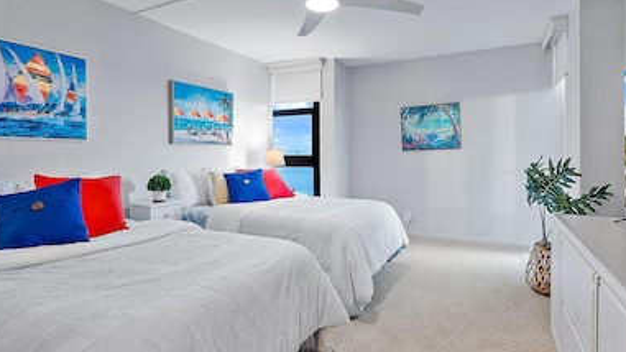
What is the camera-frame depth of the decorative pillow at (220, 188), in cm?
411.7
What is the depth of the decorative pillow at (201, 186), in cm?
423.8
